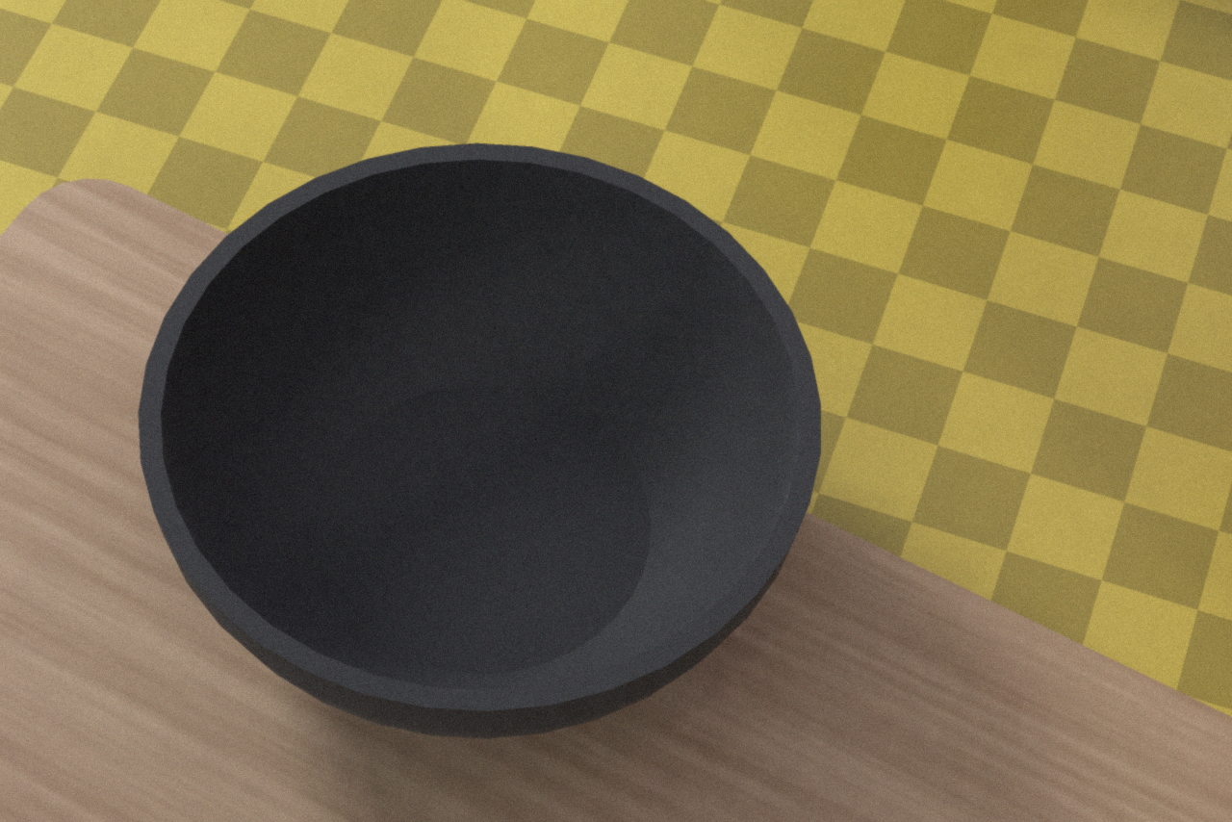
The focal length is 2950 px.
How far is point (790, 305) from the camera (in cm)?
45.1
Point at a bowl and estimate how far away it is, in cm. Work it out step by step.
Pixel: (479, 438)
Endpoints: (165, 315), (784, 558)
Span in pixels = √((784 − 165)² + (558 − 315)²) = 665 px
Real span ≈ 9.1 cm
Distance = focal length × real span / span in pixels = 2950 × 9.1 / 665 = 40.4 cm
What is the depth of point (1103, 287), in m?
0.46
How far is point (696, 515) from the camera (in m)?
0.42
